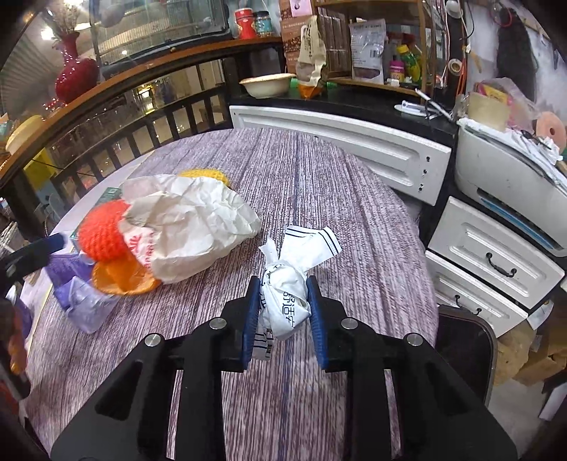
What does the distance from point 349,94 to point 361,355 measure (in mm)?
669

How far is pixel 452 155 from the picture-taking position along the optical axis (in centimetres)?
33.3

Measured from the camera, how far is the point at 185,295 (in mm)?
186

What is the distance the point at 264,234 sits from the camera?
230 millimetres

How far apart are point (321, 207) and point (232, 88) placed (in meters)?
1.335

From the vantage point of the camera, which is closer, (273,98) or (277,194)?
(277,194)

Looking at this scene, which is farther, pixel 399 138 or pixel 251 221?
pixel 399 138

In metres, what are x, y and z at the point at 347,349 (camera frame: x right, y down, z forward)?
(0.023, 0.044, 0.069)

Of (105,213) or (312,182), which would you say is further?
(312,182)

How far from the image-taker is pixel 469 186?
328 mm

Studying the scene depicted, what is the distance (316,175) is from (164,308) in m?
0.255

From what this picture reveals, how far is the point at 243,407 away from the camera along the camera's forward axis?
0.112 meters

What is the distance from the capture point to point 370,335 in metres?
0.070

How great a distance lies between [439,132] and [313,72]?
0.369 m

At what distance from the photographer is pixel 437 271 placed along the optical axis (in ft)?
1.642

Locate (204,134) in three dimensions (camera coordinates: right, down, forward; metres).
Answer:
(-0.220, -0.258, 0.528)

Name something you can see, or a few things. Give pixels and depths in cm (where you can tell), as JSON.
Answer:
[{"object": "orange foam net", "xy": [103, 234]}, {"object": "crumpled paper bag", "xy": [191, 227], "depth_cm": 15.0}, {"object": "crumpled white wrapper", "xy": [289, 294], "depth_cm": 10.2}, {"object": "white cabinet", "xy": [337, 138], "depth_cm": 52.1}, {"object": "round table", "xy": [319, 184], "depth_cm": 28.4}, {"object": "dark railing", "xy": [106, 149], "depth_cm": 91.0}]

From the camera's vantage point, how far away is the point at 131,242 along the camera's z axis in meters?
0.138
